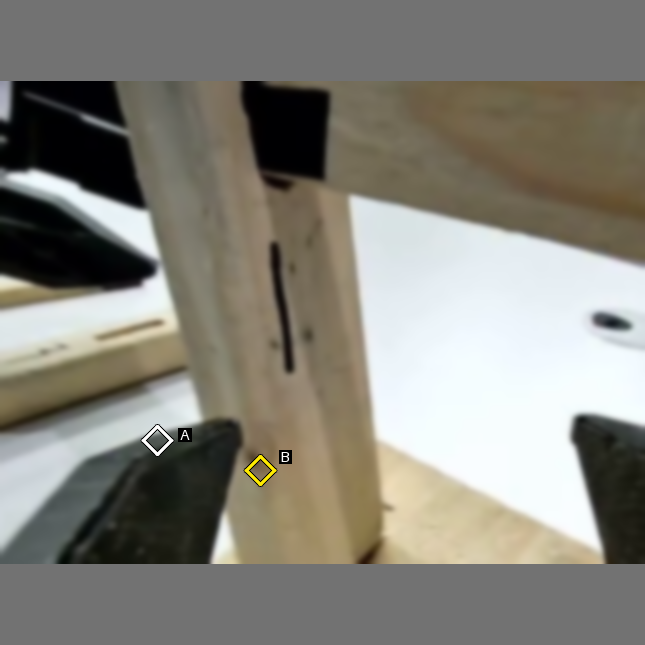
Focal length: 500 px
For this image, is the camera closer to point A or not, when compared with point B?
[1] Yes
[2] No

1

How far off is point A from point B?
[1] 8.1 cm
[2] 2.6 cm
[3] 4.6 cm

3

